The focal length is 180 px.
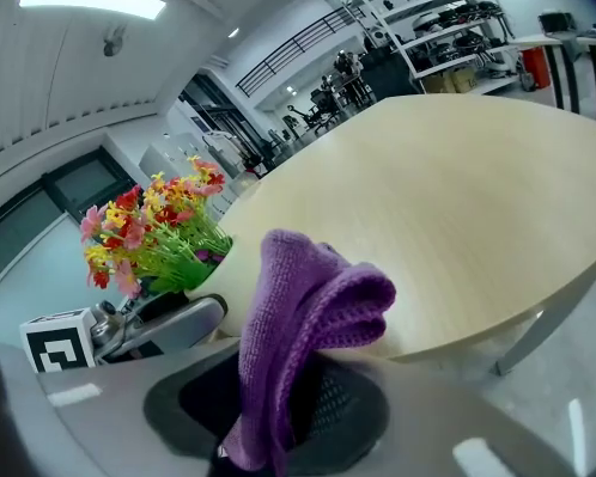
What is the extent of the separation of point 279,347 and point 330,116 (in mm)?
5544

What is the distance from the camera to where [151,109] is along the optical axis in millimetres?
2182

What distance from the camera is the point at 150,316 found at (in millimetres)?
145

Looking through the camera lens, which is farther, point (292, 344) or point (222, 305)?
point (222, 305)

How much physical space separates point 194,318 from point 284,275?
10.0 cm

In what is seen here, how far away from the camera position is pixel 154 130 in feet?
7.247

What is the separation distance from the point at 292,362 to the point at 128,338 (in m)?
0.135

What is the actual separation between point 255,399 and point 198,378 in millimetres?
37

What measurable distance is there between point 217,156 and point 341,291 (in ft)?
11.334

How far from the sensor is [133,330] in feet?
0.344

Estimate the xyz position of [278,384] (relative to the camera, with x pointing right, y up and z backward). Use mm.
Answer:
(-8, -73, -74)

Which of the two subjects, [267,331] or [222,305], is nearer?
[267,331]

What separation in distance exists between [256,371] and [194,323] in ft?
0.270

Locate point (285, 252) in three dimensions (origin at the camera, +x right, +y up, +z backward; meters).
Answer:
(-0.006, -0.006, -0.080)

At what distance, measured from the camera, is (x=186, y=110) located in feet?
10.044

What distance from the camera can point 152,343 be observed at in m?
0.101

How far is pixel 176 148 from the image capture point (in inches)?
78.02

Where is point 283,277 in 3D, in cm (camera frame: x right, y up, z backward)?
(-0.6, -1.8, -7.9)

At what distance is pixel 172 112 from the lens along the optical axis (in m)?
2.703

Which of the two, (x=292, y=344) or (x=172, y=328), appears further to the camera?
(x=172, y=328)

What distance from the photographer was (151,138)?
2.112 meters
